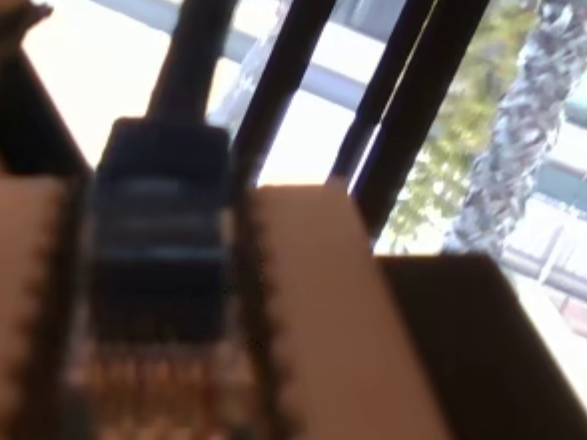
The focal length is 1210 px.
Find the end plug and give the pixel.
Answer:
(160, 395)

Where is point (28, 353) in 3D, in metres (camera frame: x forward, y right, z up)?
(0.083, -0.018, -0.009)

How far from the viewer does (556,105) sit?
2.95 m

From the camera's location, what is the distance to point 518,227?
304.9 centimetres

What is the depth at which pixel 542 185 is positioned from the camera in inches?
118.54

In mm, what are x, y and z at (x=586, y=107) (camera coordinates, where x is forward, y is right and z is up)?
(2952, 682, 265)

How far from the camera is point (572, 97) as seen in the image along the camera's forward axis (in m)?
2.93

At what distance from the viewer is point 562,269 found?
311.5cm

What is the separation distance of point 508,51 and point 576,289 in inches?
26.05

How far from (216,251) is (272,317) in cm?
1.6

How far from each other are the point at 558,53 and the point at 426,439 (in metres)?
2.91

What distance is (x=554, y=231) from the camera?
10.071 feet

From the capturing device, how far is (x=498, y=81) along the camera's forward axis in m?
2.88

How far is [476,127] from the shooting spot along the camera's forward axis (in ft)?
9.59
